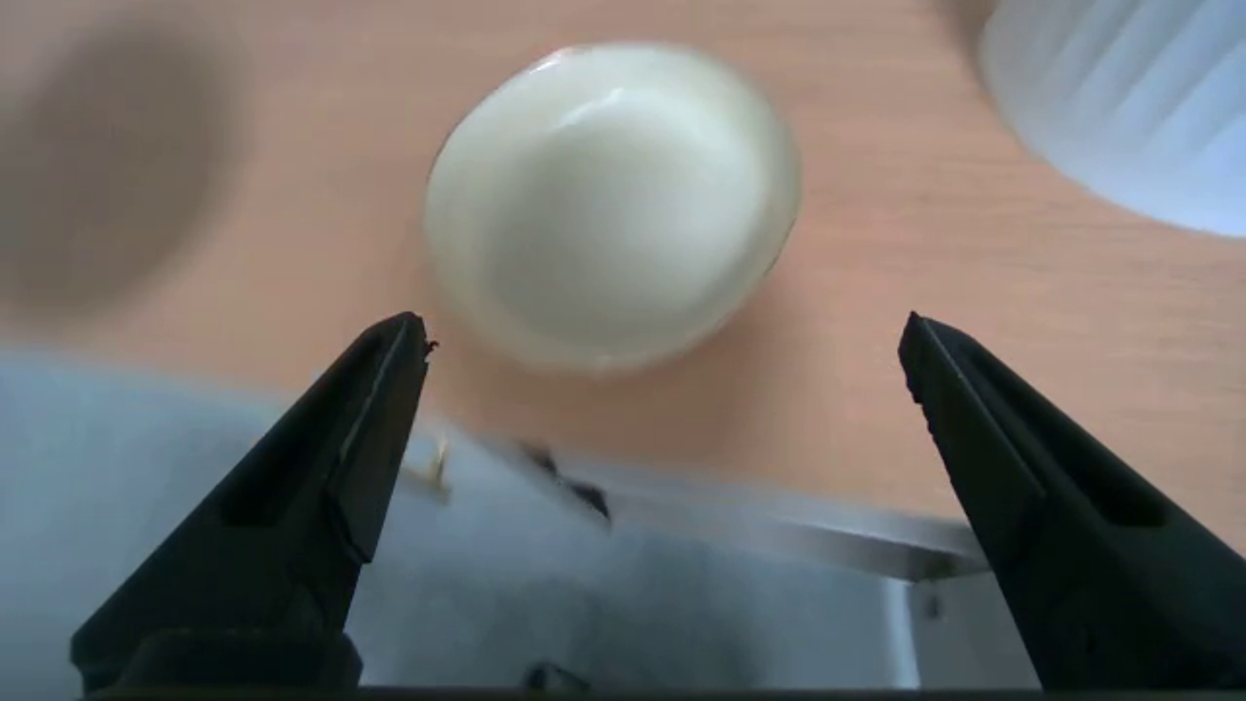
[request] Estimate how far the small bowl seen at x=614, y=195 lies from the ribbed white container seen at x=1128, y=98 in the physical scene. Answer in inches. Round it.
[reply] 7in
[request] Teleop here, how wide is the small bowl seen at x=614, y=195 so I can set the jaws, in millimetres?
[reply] 151mm
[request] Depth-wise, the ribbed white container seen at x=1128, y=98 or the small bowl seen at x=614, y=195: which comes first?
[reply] the ribbed white container
